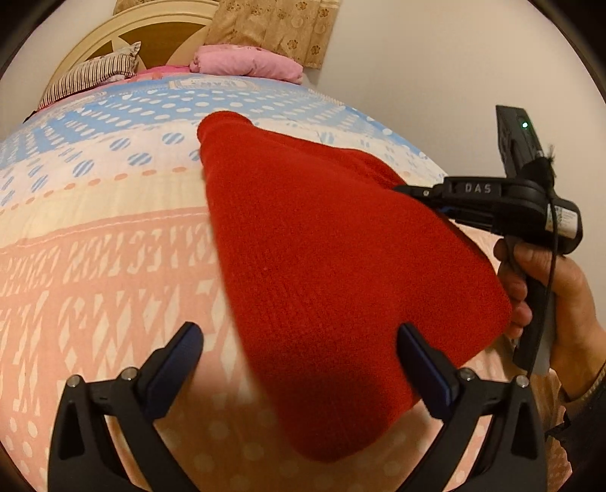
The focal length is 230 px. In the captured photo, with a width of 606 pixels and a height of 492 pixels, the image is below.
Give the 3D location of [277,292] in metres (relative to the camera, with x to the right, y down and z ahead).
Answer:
(-0.009, 0.015, 0.106)

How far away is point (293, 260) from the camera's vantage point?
0.373 feet

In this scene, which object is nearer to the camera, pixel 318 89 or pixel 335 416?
pixel 335 416

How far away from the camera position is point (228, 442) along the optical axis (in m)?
0.08

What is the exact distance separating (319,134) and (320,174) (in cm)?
23.0

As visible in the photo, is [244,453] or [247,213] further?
[247,213]

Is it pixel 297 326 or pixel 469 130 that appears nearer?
pixel 297 326

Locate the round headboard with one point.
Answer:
(125, 34)

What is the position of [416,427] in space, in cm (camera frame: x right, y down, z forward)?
(6.9, 9.6, 9.2)

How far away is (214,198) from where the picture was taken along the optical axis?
0.14m

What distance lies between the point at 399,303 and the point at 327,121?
467mm

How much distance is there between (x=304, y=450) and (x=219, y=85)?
2.699ft

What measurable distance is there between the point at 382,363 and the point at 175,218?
0.17 meters

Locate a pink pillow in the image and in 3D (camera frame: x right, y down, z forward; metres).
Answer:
(246,68), at (-0.229, -0.888, 0.781)

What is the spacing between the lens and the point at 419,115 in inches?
42.72

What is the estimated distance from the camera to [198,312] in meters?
0.12

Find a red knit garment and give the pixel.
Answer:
(333, 246)

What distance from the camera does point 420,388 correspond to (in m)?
0.08

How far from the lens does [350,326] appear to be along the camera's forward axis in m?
0.10

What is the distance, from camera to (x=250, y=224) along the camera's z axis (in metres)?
0.12

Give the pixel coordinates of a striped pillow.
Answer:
(90, 76)

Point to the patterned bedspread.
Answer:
(94, 265)
